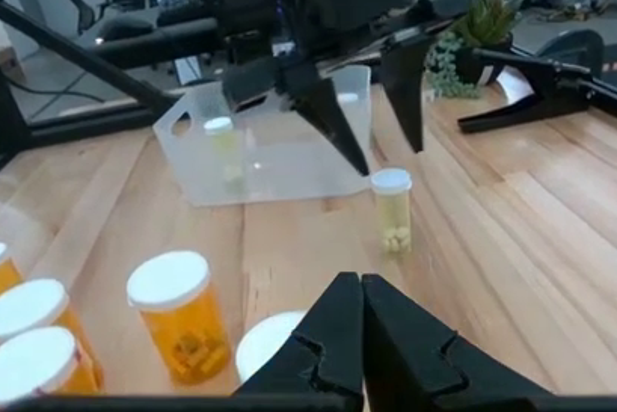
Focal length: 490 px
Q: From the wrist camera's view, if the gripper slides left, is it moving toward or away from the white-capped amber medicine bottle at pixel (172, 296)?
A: toward
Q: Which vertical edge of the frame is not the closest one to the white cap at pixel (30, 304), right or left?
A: right
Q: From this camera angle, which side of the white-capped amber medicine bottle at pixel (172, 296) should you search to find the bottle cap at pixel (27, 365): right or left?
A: left
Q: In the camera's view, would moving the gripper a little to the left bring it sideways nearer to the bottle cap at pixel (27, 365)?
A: yes
